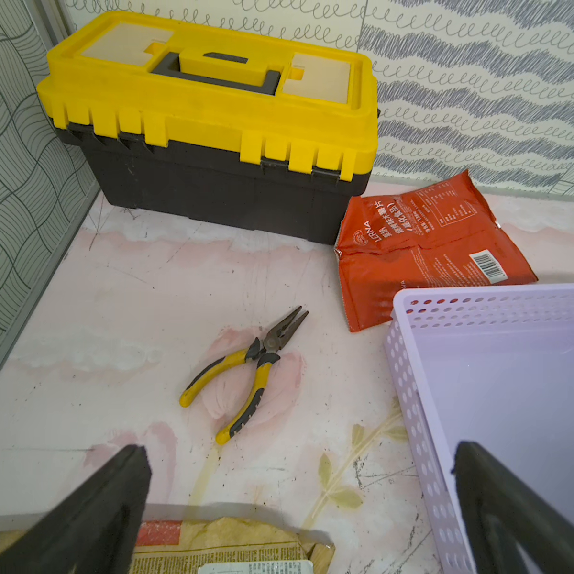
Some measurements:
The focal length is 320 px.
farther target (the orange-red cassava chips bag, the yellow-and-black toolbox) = The orange-red cassava chips bag
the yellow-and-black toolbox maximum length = 13.6 inches
